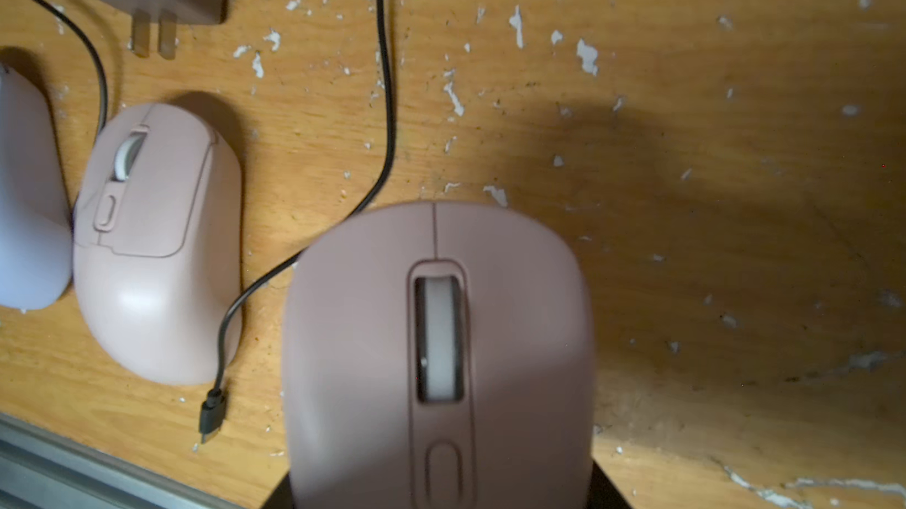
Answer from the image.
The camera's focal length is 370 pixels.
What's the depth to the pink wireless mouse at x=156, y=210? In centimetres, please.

around 13.0 cm

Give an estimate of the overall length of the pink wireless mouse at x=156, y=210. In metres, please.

around 0.100 m

